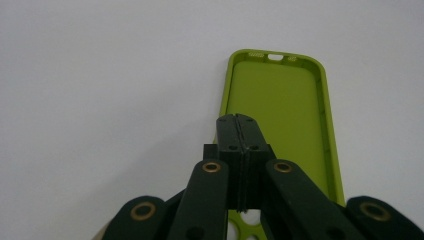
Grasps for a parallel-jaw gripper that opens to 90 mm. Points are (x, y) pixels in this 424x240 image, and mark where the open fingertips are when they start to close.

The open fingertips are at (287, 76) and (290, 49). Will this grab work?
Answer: Yes

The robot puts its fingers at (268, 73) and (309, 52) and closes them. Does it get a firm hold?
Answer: No

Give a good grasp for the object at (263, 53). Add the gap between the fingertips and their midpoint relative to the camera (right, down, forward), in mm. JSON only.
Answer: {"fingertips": [[221, 69], [333, 95]], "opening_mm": 90, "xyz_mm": [51, -31, 175]}

